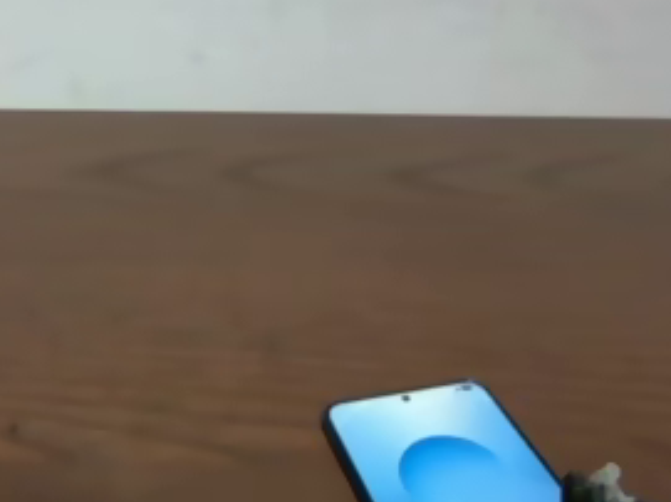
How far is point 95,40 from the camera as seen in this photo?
1.844ft

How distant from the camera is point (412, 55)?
2.023ft

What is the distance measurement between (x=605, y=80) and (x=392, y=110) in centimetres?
16.3

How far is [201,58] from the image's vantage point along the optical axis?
1.919ft

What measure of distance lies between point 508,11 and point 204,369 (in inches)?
15.19

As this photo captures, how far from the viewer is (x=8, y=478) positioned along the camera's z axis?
0.959 ft

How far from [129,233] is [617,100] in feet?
1.353

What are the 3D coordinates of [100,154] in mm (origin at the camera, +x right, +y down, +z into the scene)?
(-160, -66, 529)

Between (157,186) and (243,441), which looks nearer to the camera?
(243,441)

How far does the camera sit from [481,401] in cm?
35.5

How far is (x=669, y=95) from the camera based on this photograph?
0.678 m

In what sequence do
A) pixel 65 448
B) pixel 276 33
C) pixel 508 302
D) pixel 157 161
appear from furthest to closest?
pixel 276 33, pixel 157 161, pixel 508 302, pixel 65 448

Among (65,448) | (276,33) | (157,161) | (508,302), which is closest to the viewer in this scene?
(65,448)

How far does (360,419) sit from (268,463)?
0.141 feet

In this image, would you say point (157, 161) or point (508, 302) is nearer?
point (508, 302)

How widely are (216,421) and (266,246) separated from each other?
0.142 m

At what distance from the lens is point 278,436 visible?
0.334 meters

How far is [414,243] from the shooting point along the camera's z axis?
1.569 feet

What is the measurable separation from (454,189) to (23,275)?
0.918 ft

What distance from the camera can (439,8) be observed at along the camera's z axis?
1.975 ft

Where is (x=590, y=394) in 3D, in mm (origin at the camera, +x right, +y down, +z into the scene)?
(110, 64, 386)

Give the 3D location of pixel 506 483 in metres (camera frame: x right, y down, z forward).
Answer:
(0.062, 0.087, 0.320)

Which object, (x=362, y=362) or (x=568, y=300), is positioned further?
(x=568, y=300)
